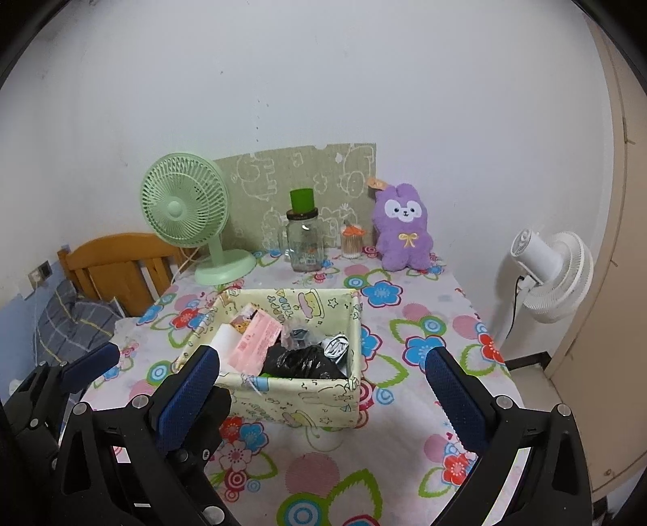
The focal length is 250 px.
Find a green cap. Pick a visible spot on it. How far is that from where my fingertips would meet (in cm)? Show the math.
Where the fingertips would meet: at (323, 346), depth: about 12.9 cm
Green cap: at (302, 198), depth: about 51.2 cm
Forward = object depth - fingertip depth = 51.2 - 12.9 = 38.3 cm
Right of the fingertips: about -4.3 cm
Down from the fingertips: about -20.5 cm
Straight-line distance = sqrt(forward^2 + right^2 + down^2) = sqrt(38.3^2 + (-4.3)^2 + (-20.5)^2) = 43.7 cm
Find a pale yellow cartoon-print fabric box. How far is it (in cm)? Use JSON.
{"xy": [290, 400], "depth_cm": 22.3}
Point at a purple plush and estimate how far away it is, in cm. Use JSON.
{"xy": [405, 243], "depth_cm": 53.2}
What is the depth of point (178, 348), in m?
0.383
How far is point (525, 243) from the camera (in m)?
0.499
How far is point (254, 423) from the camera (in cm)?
26.4
